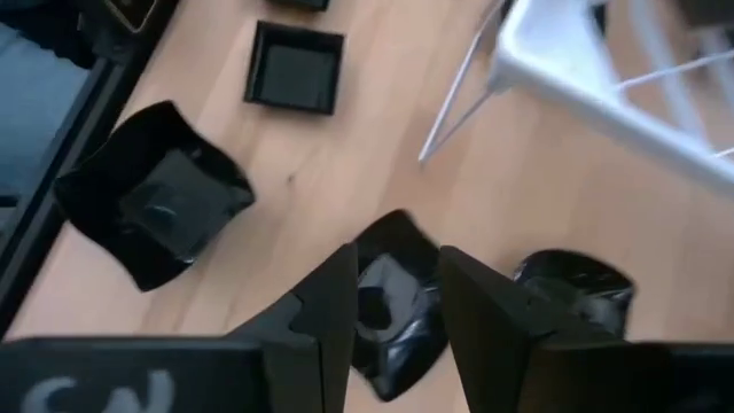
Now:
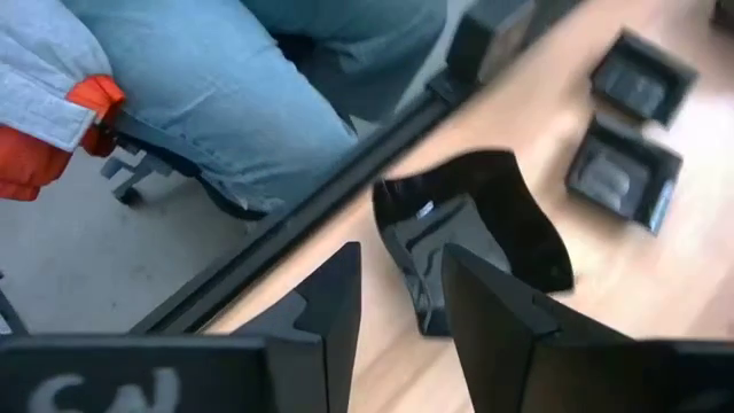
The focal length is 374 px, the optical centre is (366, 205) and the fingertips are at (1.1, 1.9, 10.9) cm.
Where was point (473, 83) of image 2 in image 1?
[131, 35]
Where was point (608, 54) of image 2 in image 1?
out of view
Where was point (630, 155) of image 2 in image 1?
[308, 49]
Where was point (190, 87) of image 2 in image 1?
out of view
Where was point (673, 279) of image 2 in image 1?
[369, 141]
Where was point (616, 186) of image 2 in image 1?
[301, 83]
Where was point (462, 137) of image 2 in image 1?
[154, 92]
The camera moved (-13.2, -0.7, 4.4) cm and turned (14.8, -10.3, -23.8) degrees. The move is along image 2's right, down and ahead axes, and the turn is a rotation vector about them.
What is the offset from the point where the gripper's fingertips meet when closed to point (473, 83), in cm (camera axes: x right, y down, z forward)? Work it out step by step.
In image 1: (131, 35)
Lens distortion: small
Without the rotation = (131, 35) rotated by (-14.8, 10.3, 23.8) degrees = (286, 94)
Parallax in x = 286 - 473 = -187 px
Pixels from centre = 286 - 366 = -80 px
Depth = (focal length * move right - pixels from centre * move ahead) / parallax = (374 * (-13.2) - (-80) * 4.4) / (-187) = (-4936.8 - (-352)) / (-187) = -4584.8 / (-187) = 24.5 cm
Right of the camera = (x - centre x) * depth / focal length = (473 - 366) * 24.5 / 374 = 7.0 cm
Down from the camera = (y - centre y) * depth / focal length = (83 - 205) * 24.5 / 374 = -8.0 cm
From the fingertips = (right, down, depth) - fingertips = (7.0, -8.0, 24.5) - (1.1, 1.9, 10.9) = (5.9, -9.9, 13.6) cm
If I closed now, would that point be between the fingertips? no
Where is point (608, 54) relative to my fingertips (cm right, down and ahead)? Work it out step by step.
In image 1: out of view, so can't triangulate
Estimated depth: about 26.5 cm
Right of the camera: about 17.4 cm
Down from the camera: about -10.8 cm
From the fingertips = (right, down, depth) - fingertips = (17.4, -10.8, 26.5) - (1.1, 1.9, 10.9) = (16.3, -12.7, 15.6) cm
If I closed now, would that point be between the fingertips? no
